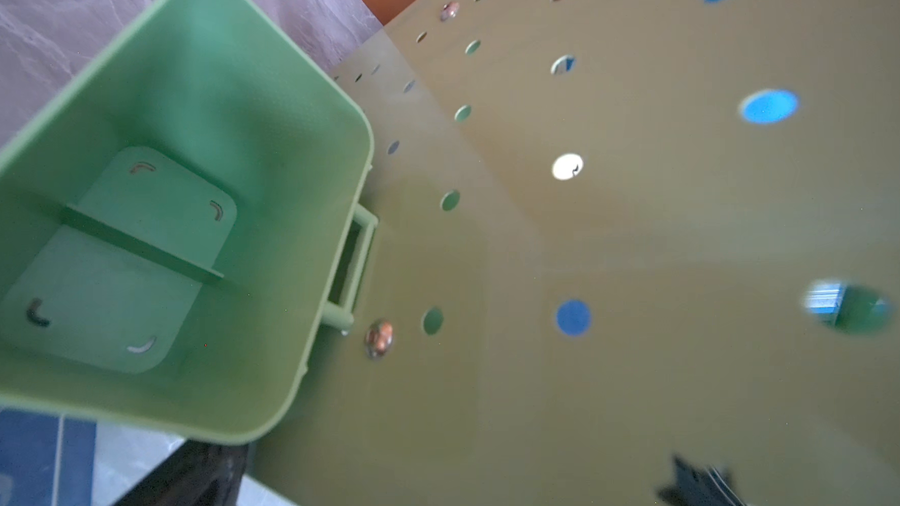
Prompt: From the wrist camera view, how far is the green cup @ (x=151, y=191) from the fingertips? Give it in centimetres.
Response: About 14.0 centimeters.

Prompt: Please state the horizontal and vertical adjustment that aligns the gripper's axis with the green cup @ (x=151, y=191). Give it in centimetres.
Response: Left by 11.2 centimeters and up by 3.4 centimeters.

